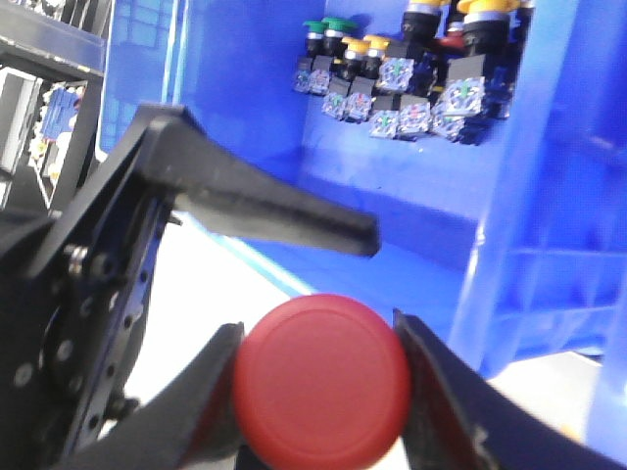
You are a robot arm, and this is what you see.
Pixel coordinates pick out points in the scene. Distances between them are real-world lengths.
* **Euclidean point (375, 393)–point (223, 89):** 46 cm
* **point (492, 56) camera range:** 30 cm
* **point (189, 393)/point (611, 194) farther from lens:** point (611, 194)
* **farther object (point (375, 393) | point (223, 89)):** point (223, 89)
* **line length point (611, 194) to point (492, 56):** 14 cm
